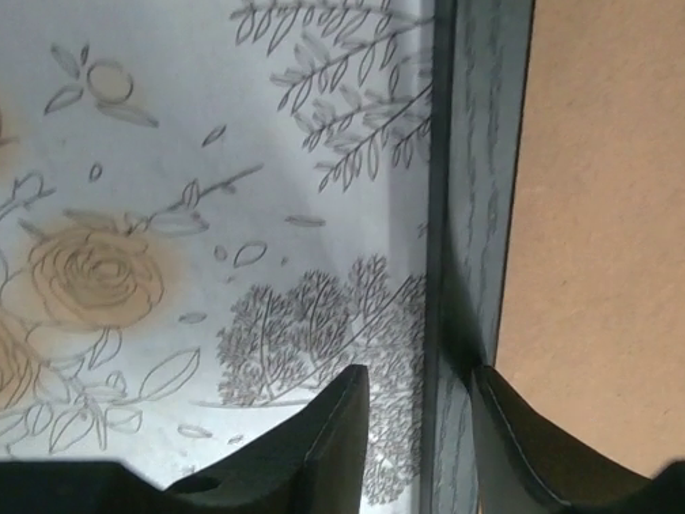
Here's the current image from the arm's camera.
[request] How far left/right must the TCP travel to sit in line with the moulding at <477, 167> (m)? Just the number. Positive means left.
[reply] -0.013
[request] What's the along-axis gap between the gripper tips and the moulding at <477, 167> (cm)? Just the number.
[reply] 2.6
